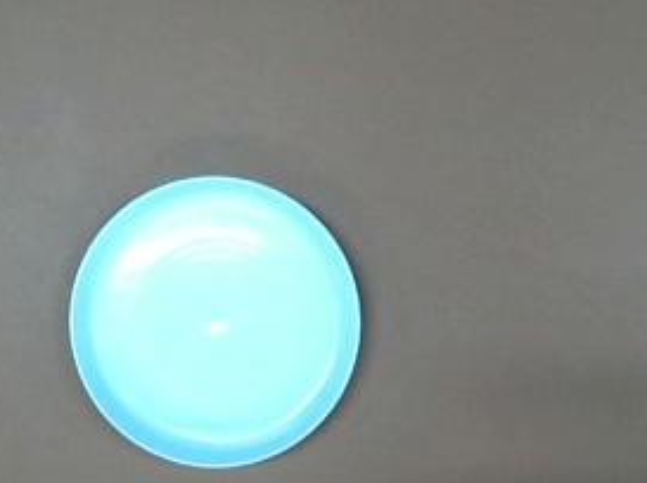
| estimated width of the light blue plate at <216, 306> | 0.185m |
| the light blue plate at <216, 306> distance from viewpoint | 0.595m |
